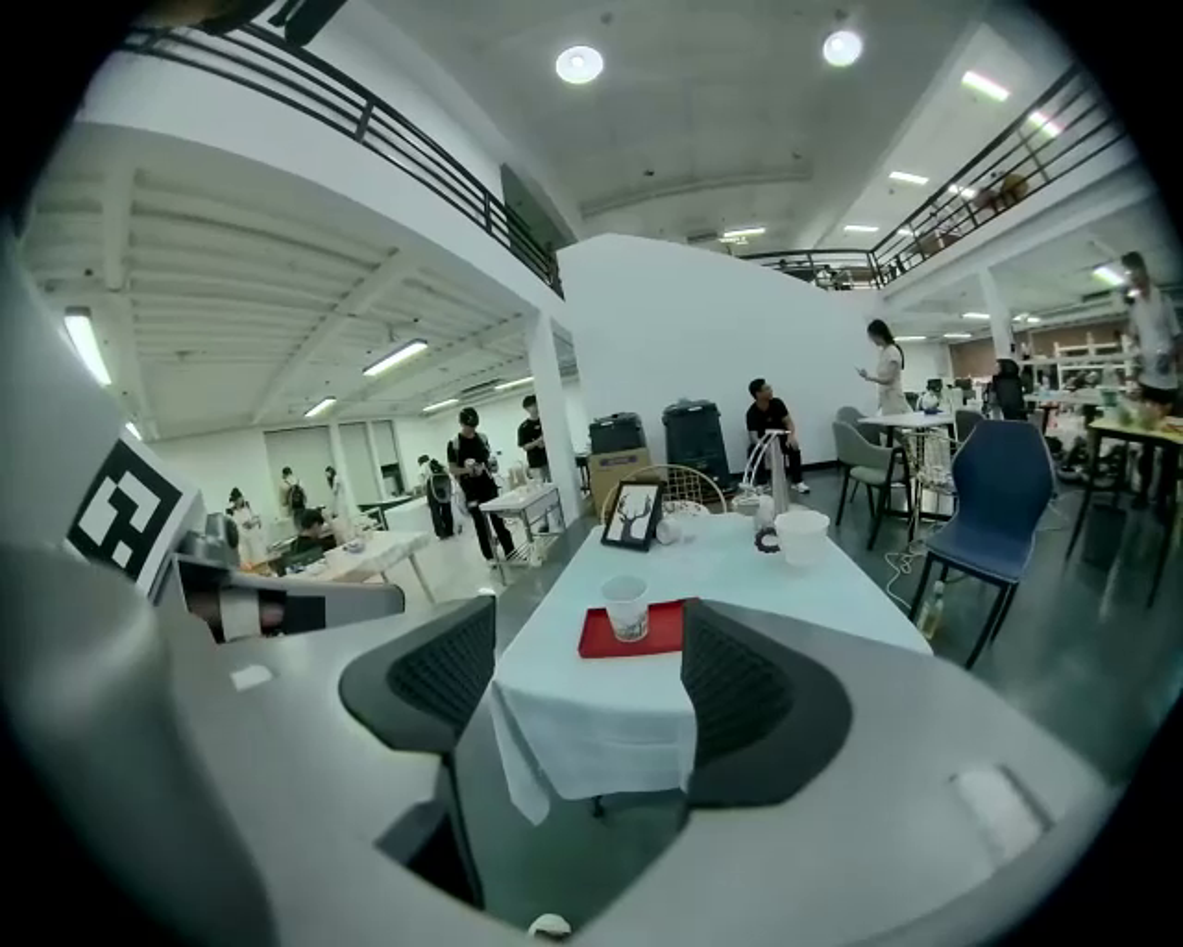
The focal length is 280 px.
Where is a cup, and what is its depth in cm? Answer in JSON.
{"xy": [629, 609], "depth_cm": 37.3}
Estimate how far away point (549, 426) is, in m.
3.040
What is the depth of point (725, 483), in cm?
267.9
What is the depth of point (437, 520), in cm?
396.4
